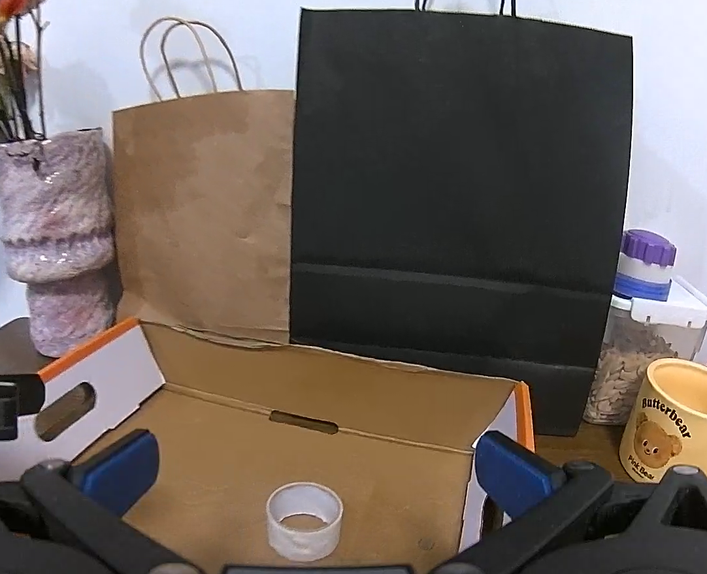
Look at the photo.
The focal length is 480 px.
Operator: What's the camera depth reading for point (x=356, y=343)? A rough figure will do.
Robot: It's roughly 39 cm from the lens.
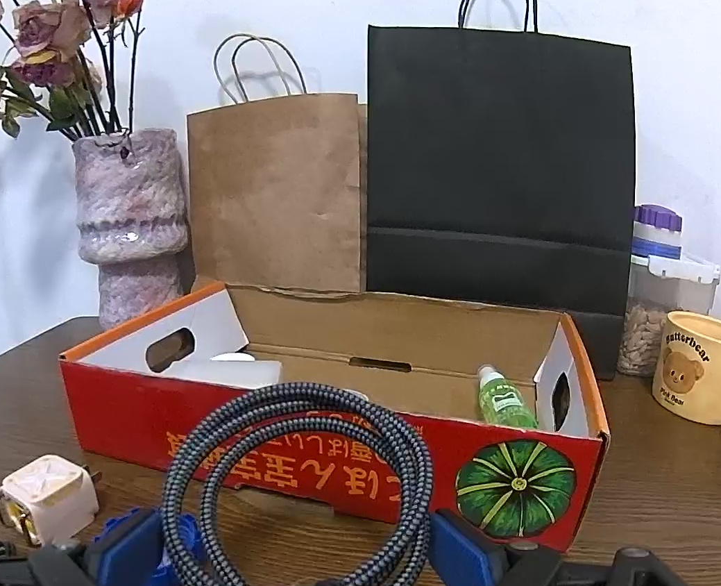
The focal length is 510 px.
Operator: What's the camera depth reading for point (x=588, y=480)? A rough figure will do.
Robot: It's roughly 22 cm from the lens.
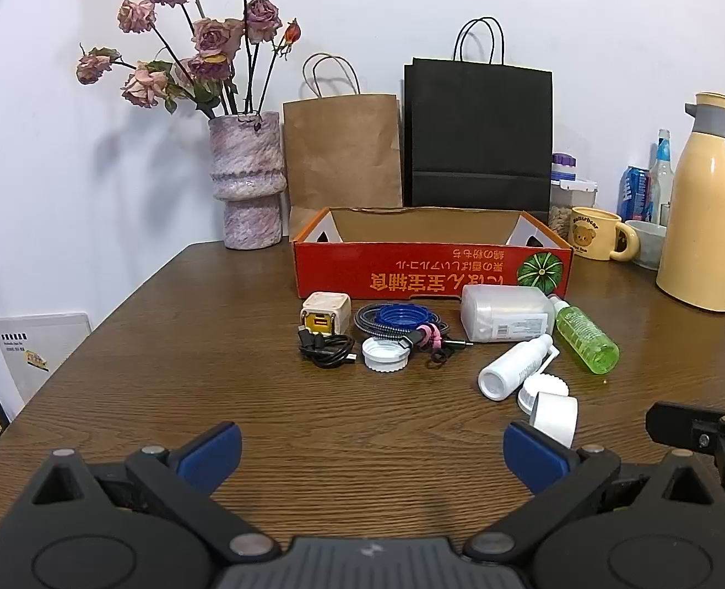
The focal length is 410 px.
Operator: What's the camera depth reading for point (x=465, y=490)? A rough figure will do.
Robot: It's roughly 22 cm from the lens.
